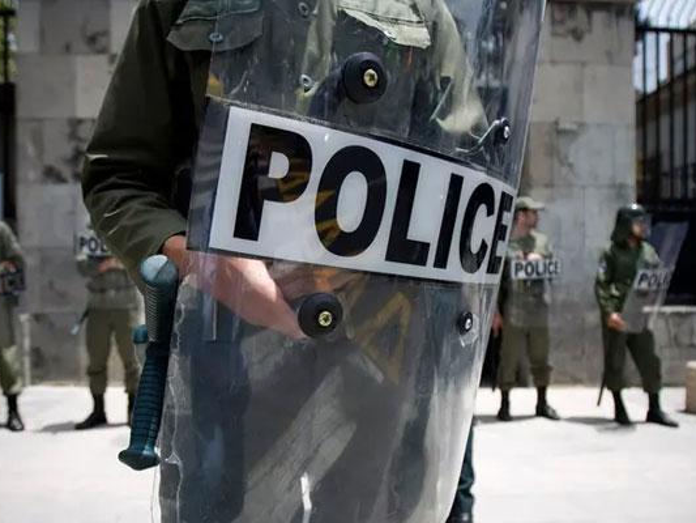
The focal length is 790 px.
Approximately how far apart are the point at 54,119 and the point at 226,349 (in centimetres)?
771

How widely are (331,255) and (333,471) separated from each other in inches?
13.2

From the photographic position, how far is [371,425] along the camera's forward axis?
1231mm

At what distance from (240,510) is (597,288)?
6.42 meters

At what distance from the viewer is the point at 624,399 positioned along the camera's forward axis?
8.16 metres

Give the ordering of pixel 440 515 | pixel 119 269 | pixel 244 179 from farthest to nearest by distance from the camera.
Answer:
pixel 119 269 > pixel 440 515 > pixel 244 179

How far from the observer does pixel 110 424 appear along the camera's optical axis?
6.54 m

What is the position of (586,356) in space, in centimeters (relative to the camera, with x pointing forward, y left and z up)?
(861, -256, -102)

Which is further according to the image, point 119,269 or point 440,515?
point 119,269

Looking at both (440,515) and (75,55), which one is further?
(75,55)

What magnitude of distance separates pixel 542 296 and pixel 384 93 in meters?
6.35

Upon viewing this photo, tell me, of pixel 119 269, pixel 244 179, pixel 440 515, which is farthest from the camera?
pixel 119 269

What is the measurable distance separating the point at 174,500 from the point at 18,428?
18.6 ft

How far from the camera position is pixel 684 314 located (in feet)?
29.0

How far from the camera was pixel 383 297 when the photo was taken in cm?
122

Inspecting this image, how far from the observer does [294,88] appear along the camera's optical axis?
1.15 meters

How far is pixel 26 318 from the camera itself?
26.9 feet

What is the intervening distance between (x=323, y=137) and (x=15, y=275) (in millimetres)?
5997

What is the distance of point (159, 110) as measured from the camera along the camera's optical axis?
1455mm

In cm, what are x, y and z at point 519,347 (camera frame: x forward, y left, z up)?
(729, -156, -78)

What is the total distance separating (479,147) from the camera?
1328 mm

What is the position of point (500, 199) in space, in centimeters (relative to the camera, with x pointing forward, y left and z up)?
(141, -27, 11)

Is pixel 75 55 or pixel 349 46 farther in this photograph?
pixel 75 55
